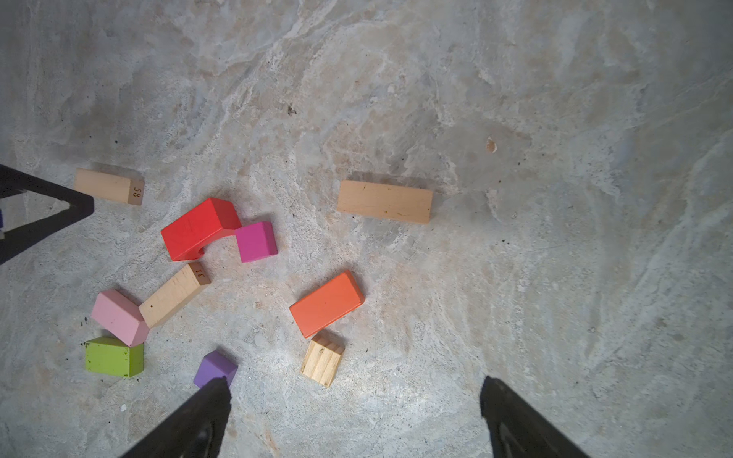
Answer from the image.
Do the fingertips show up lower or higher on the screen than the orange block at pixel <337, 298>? The fingertips are lower in the image.
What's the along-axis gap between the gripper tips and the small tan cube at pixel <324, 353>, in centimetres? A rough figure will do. The small tan cube at pixel <324, 353>: 10 centimetres.
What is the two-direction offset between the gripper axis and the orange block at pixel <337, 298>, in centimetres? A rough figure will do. In the end effector's frame, pointing the fingers straight at the orange block at pixel <337, 298> calls for a shift of 1 centimetre to the left and 5 centimetres down.
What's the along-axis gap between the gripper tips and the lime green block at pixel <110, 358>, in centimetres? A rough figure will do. The lime green block at pixel <110, 358>: 13 centimetres.
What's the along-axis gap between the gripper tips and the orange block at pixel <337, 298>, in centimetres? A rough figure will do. The orange block at pixel <337, 298>: 11 centimetres.
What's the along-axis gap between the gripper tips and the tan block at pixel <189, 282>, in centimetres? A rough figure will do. The tan block at pixel <189, 282>: 15 centimetres.
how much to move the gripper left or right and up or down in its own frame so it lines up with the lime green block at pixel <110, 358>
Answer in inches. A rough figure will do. Go 10 inches to the left and 5 inches down.
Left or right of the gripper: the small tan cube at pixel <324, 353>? Left!
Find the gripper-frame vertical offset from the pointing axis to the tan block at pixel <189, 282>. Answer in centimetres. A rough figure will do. For the arm to point straight at the tan block at pixel <189, 282>, its up/down shift in the end effector's frame is 5 centimetres down.
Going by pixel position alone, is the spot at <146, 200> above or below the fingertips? The spot at <146, 200> appears above the fingertips in the 2D image.
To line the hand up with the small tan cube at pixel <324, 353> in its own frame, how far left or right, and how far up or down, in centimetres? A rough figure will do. The sideways and vertical offset from the gripper's axis to the small tan cube at pixel <324, 353> is 2 centimetres to the left and 9 centimetres down.
